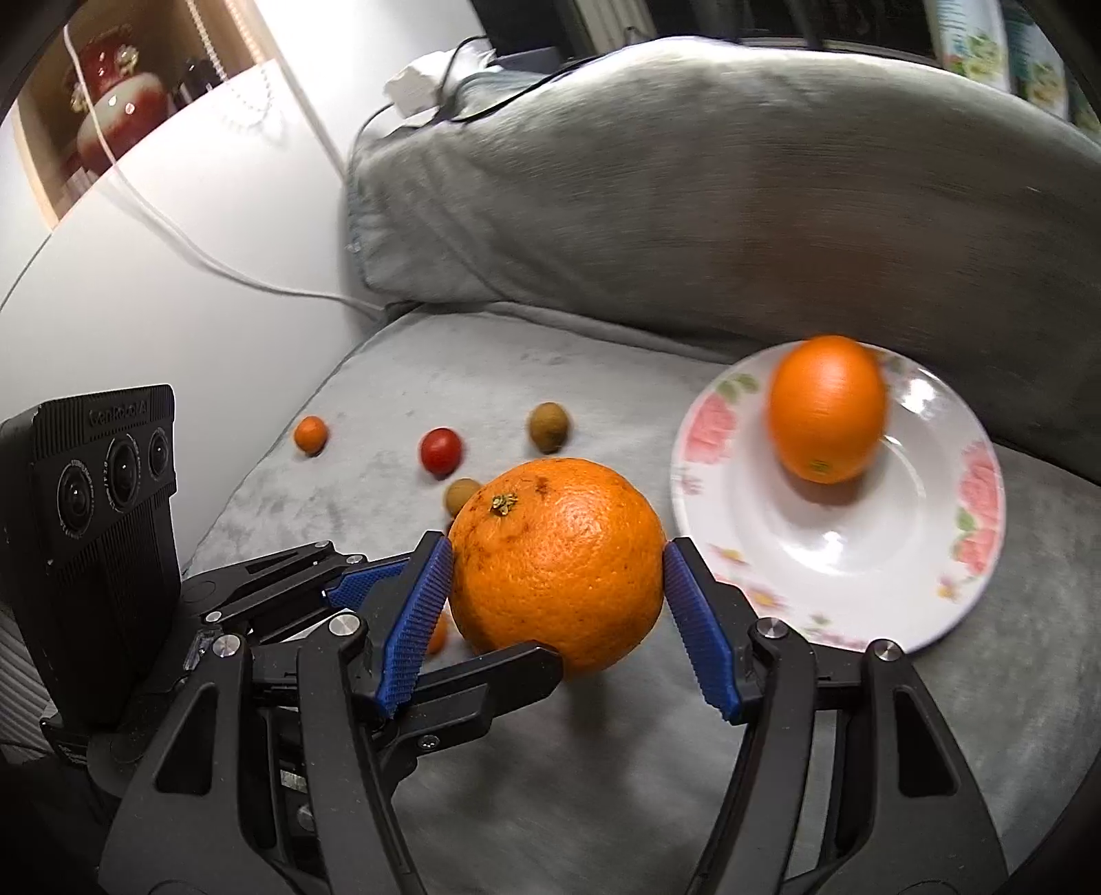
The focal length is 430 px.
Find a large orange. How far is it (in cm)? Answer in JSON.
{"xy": [556, 545], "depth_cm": 10.5}
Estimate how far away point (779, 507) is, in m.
0.191
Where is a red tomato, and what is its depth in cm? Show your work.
Position in the image: (441, 449)
Opposite edges: (424, 467), (457, 435)
Apparent span = √((457 − 424)² + (467 − 435)²) = 46 px
Real span ≈ 3.2 cm
Distance = focal length × real span ÷ apparent span = 430 × 3.2 ÷ 46 = 29.9 cm
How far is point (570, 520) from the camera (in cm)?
10.9
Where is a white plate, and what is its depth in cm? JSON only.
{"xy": [892, 554], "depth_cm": 14.8}
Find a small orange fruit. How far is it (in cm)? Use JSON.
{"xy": [311, 433], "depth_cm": 36.2}
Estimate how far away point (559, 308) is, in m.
0.364
